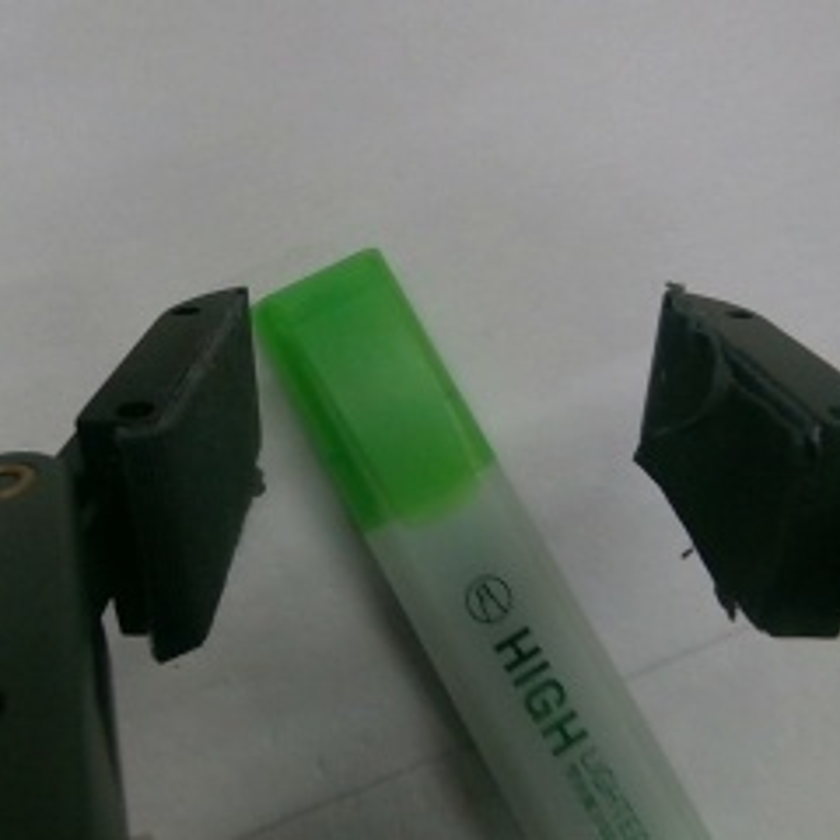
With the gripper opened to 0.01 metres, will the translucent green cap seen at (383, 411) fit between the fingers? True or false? false
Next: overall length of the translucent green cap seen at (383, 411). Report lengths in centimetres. 4.0 centimetres
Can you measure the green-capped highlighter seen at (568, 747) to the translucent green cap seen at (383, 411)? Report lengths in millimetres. 56 millimetres
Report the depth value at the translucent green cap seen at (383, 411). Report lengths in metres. 0.113 metres
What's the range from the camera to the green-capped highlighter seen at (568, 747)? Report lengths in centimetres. 11.1 centimetres
